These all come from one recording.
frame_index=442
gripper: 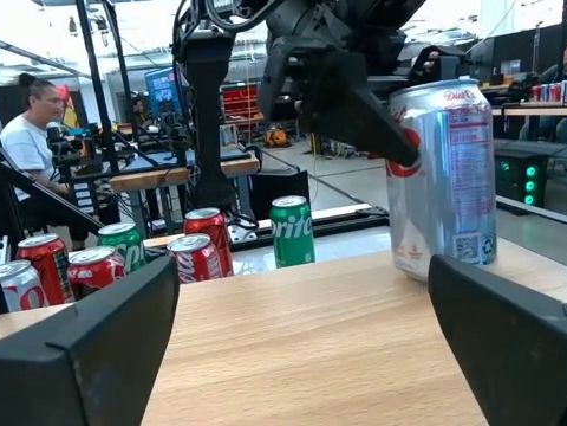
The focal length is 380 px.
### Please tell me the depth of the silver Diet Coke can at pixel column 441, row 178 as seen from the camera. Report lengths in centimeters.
Somewhere near 23.0 centimeters.

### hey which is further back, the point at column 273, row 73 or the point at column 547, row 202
The point at column 547, row 202, by depth.

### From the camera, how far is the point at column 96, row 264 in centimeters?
Depth: 45.6 centimeters.

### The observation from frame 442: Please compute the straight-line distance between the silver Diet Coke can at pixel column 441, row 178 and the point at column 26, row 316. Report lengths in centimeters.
Roughly 30.6 centimeters in a straight line.

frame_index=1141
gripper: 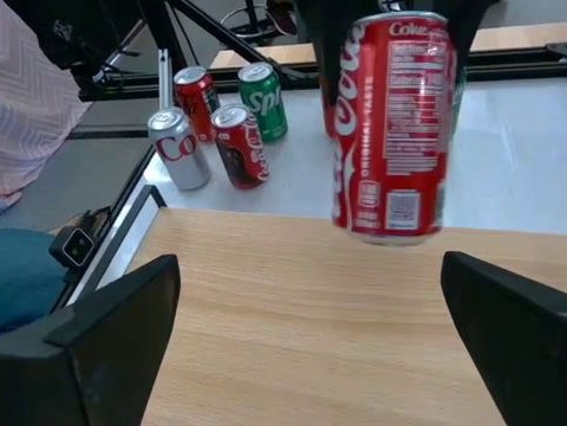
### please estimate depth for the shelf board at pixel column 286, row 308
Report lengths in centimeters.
30.1 centimeters, roughly.

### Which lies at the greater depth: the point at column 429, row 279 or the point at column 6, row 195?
That's the point at column 6, row 195.

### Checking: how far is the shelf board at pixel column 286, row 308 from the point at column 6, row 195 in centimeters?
It's about 243.4 centimeters.

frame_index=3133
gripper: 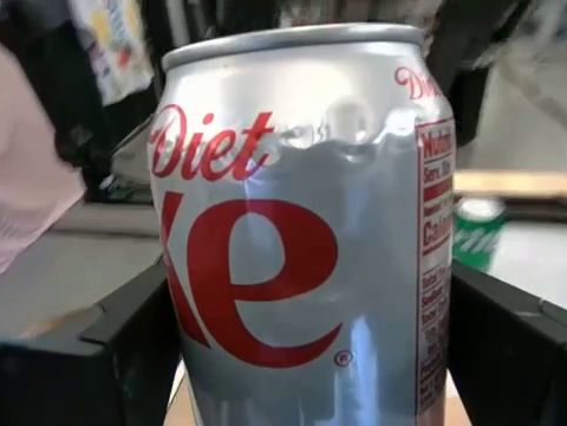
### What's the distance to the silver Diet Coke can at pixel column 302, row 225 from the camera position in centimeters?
It's 6.3 centimeters away.

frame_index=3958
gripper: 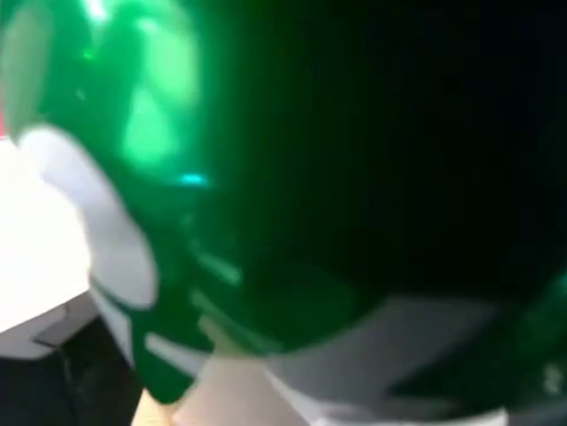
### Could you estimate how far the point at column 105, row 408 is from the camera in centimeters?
7.2 centimeters, roughly.

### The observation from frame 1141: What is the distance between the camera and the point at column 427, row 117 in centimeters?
I'd estimate 20.4 centimeters.

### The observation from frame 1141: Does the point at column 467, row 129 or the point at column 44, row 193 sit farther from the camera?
The point at column 44, row 193 is further.

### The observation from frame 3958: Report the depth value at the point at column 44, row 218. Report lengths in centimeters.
Roughly 36.7 centimeters.

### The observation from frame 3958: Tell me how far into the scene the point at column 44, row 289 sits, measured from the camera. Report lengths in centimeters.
It's about 30.8 centimeters away.

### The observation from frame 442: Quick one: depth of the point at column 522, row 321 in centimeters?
The camera is 7.5 centimeters from the point at column 522, row 321.

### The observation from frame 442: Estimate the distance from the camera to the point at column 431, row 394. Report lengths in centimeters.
Somewhere near 16.7 centimeters.

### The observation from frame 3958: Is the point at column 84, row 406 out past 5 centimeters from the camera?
yes

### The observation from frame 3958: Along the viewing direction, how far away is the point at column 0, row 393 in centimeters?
Close to 4.7 centimeters.

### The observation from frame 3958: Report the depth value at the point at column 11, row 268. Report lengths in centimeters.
32.2 centimeters from the camera.

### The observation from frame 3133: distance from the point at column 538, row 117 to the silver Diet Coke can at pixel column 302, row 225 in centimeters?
Around 390.7 centimeters.

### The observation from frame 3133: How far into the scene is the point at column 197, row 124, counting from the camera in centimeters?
That's 6.6 centimeters.

